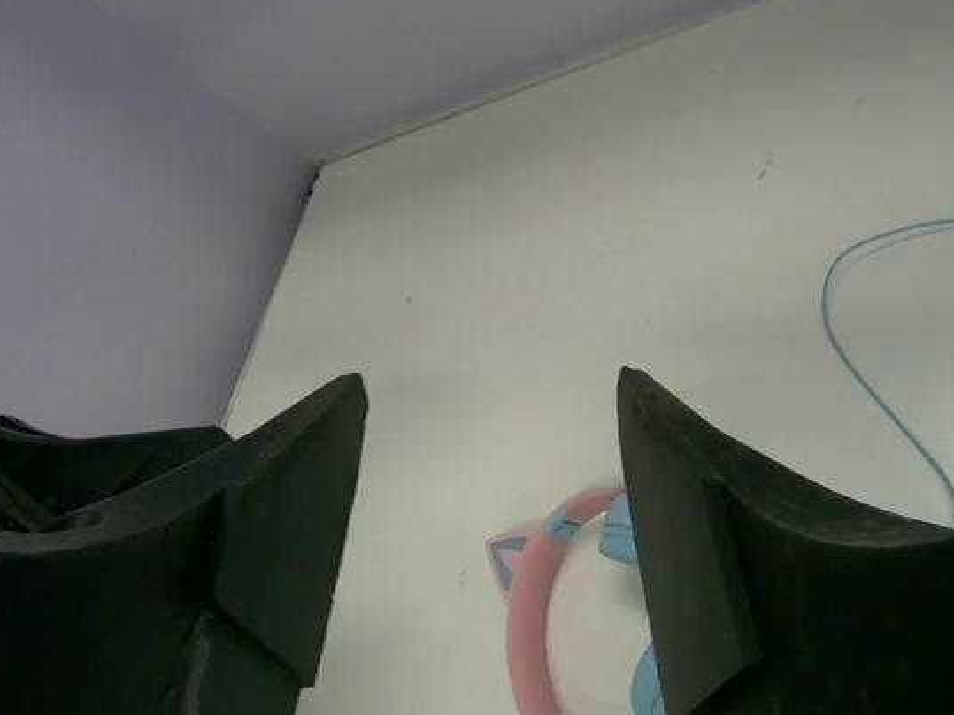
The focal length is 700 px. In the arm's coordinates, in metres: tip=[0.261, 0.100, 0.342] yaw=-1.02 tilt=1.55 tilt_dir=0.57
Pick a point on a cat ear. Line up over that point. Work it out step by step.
Cat ear: at (505, 547)
Going straight down, the gripper lands at: (883, 642)
Offset right in the image ≈ -0.233 m
Offset up in the image ≈ 0.095 m
Image right, in the arm's axes = (cos(yaw), sin(yaw)) = (cos(-1.02), sin(-1.02)) = (0.523, -0.852)
Image up, in the arm's axes = (-sin(yaw), cos(yaw)) = (0.852, 0.523)
Move = offset right × image right + offset up × image up = -0.233 × (0.523, -0.852) + 0.095 × (0.852, 0.523) = (-0.041, 0.248) m
Target = tip + move = (0.261, 0.100) + (-0.041, 0.248) = (0.220, 0.348) m
Distance to move = √((-0.041)² + 0.248²) = 0.251 m
Lined up to begin with (within 0.02 m)? 0.251 ≥ 0.02, so no
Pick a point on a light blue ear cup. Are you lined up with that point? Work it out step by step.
Light blue ear cup: at (615, 545)
Going straight down, the gripper lands at: (883, 642)
Offset right in the image ≈ -0.108 m
Offset up in the image ≈ 0.053 m
Image right, in the arm's axes = (cos(yaw), sin(yaw)) = (cos(-1.02), sin(-1.02)) = (0.523, -0.852)
Image up, in the arm's axes = (-sin(yaw), cos(yaw)) = (0.852, 0.523)
Move = offset right × image right + offset up × image up = -0.108 × (0.523, -0.852) + 0.053 × (0.852, 0.523) = (-0.011, 0.120) m
Target = tip + move = (0.261, 0.100) + (-0.011, 0.120) = (0.250, 0.220) m
Distance to move = √((-0.011)² + 0.120²) = 0.121 m
Lined up (within 0.02 m)? 0.121 ≥ 0.02, so no
